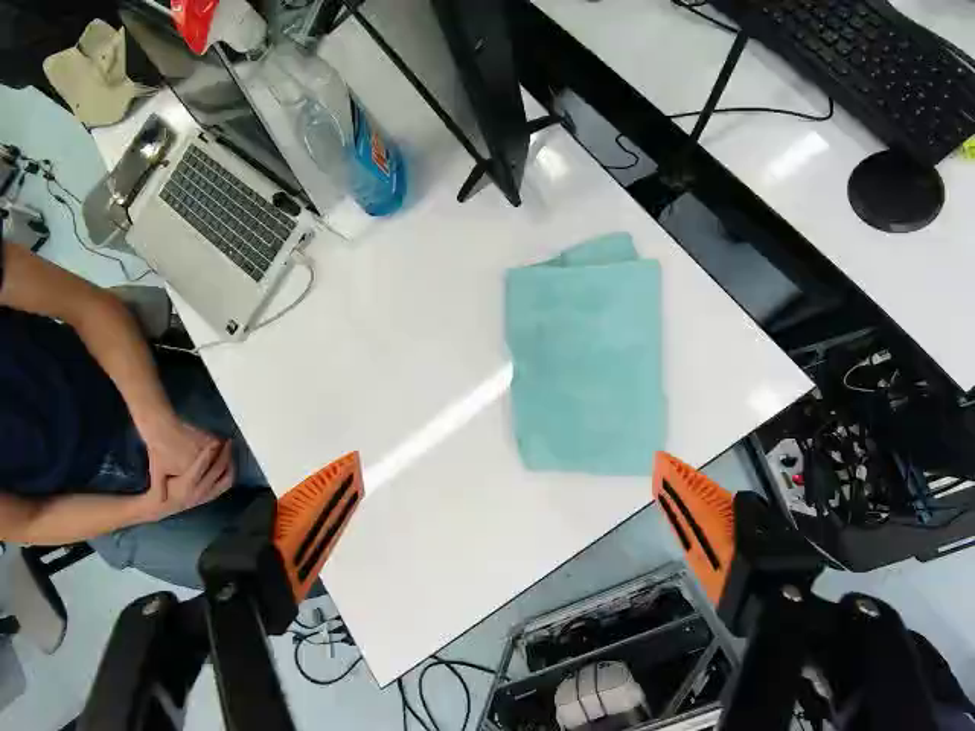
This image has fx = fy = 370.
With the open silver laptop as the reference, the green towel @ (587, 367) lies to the right in the picture.
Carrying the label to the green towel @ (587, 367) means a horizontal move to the right in the frame.
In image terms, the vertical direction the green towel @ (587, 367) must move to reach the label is up.
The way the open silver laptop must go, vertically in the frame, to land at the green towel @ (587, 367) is down.
